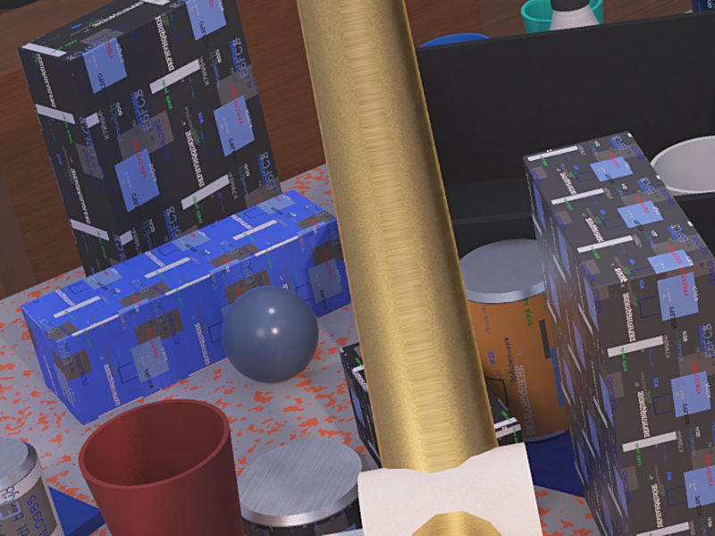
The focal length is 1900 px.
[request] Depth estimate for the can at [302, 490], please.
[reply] Roughly 1.13 metres.
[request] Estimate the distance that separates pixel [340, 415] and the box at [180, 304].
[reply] Roughly 0.15 metres.
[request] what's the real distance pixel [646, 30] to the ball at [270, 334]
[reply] Roughly 0.39 metres.
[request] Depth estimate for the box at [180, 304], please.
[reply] Roughly 1.31 metres.
